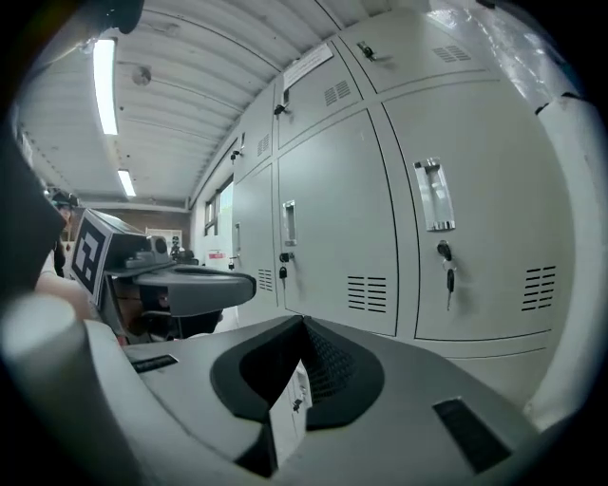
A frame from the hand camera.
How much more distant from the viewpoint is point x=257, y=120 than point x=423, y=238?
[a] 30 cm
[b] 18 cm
a
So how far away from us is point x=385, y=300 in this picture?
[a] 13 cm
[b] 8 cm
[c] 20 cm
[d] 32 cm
c
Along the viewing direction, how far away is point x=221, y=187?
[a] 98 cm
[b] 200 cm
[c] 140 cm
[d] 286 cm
d
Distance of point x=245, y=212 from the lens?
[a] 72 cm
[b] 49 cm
b
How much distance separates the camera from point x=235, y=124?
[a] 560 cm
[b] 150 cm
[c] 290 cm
b
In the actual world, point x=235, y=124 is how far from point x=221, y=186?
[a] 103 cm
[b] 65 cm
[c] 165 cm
c
